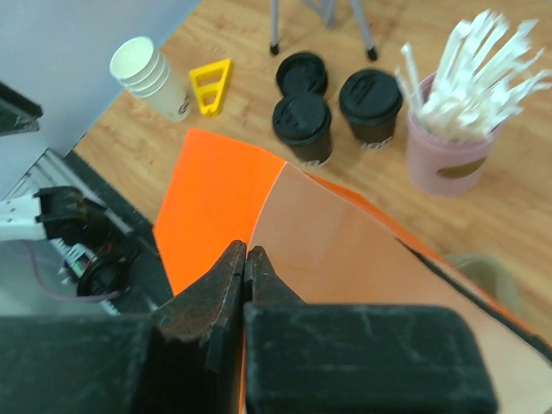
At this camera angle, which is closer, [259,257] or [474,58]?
[259,257]

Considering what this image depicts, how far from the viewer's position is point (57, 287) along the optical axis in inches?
27.66

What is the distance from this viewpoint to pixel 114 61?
0.631 m

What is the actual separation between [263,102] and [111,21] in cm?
42.0

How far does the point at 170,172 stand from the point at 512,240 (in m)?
0.581

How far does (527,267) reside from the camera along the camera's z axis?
1.615 feet

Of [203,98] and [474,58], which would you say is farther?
[203,98]

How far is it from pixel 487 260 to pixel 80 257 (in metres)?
0.689

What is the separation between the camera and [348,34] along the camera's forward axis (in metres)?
0.712

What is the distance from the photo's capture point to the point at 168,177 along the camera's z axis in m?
0.720

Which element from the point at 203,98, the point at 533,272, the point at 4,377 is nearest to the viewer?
the point at 4,377

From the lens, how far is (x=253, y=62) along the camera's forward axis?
76.0 cm

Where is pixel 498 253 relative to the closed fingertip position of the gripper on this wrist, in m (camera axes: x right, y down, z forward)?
(0.312, 0.045, 0.359)

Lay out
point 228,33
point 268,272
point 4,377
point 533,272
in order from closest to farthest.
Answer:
point 4,377 → point 268,272 → point 533,272 → point 228,33

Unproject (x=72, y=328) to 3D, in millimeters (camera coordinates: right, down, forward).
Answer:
(-18, 11, 33)

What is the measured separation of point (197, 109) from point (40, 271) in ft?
1.516

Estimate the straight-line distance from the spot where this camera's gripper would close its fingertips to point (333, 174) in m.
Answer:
0.487

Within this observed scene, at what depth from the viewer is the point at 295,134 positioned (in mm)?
528

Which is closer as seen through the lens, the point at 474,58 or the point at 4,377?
the point at 4,377

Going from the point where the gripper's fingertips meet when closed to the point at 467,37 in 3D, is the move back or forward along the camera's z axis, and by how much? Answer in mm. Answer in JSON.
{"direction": "forward", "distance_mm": 249}

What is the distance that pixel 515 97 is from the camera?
0.348 metres

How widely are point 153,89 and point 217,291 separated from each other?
2.098 ft

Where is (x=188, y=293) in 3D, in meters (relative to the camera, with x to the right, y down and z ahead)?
(-0.022, 0.022, 0.091)

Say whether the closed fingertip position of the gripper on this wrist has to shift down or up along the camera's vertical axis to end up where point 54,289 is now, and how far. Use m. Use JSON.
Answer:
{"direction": "down", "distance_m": 0.144}

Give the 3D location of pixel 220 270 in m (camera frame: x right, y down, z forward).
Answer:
(-0.016, 0.019, 0.109)

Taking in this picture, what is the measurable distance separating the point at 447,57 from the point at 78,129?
823mm

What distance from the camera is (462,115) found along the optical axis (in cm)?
35.6
